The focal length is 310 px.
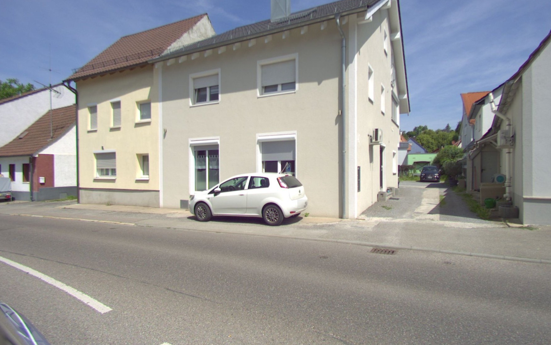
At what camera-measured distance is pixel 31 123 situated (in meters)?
23.8

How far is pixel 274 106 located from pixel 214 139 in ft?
9.28

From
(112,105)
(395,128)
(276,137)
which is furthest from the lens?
(395,128)

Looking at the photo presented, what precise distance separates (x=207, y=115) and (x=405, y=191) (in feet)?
37.3

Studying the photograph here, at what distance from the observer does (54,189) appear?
19286mm

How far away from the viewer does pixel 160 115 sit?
13497 millimetres

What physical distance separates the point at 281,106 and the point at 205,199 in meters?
4.01

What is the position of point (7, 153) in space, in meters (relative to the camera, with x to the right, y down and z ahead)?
(-17.56, -1.20, 20.23)

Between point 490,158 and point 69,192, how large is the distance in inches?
975

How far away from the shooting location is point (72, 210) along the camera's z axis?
13480 mm

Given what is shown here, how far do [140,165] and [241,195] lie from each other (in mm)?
7516

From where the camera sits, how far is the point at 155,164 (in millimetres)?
13665

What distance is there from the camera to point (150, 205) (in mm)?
13867

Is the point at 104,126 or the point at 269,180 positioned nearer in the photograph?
the point at 269,180

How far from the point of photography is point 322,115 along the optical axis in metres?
10.0

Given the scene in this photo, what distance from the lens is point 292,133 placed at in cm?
1054

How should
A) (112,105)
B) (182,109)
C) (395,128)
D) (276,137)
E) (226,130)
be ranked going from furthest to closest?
(395,128)
(112,105)
(182,109)
(226,130)
(276,137)

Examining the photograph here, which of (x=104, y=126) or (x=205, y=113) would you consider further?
(x=104, y=126)

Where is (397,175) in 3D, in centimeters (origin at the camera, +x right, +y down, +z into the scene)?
(741, 19, 1901)

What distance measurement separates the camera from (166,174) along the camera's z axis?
43.8 feet

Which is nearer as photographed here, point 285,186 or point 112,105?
point 285,186

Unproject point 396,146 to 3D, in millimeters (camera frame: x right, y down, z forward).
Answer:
(7282, -1517, 18775)

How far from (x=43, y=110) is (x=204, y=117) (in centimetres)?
1992
